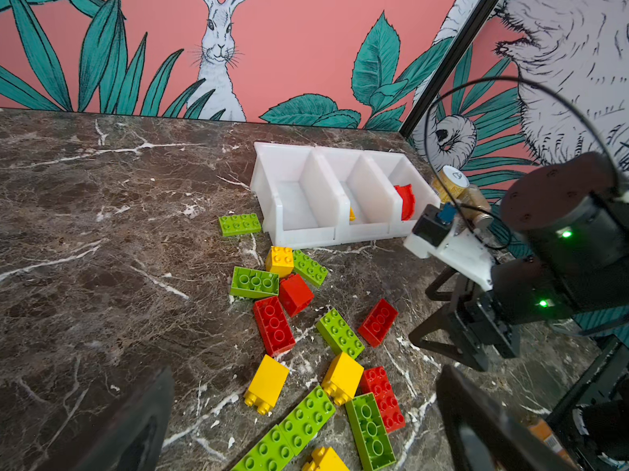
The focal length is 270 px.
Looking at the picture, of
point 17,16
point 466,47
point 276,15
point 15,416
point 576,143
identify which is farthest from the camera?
point 466,47

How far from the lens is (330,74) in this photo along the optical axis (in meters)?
0.682

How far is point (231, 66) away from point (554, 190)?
1.912 feet

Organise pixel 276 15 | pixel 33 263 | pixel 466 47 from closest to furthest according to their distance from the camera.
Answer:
pixel 33 263
pixel 276 15
pixel 466 47

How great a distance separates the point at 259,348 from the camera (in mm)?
342

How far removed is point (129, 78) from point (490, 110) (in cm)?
87.2

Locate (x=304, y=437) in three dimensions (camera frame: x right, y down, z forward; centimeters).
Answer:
(-1.2, 20.1, 29.5)

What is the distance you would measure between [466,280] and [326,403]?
20.2 centimetres

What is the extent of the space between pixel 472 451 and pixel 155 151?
543 millimetres

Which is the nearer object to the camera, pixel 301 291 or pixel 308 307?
pixel 301 291

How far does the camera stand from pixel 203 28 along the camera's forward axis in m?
0.485

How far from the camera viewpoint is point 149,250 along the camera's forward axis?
35.9 centimetres

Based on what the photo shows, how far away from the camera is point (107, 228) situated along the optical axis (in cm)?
35.4

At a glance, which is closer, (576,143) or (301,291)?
(301,291)

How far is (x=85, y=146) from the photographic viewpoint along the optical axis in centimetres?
41.7

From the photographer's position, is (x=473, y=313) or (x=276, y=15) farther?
(x=276, y=15)

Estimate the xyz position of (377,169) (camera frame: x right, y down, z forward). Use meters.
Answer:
(0.124, -0.125, 0.545)

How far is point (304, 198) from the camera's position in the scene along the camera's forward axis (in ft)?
1.743

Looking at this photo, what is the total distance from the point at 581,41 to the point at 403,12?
0.376 meters

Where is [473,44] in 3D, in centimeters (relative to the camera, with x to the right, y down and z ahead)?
(44.0, -49.5, 75.2)

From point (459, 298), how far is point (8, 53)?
0.710 meters

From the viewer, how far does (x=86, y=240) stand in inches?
13.19

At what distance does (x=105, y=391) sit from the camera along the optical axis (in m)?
0.261
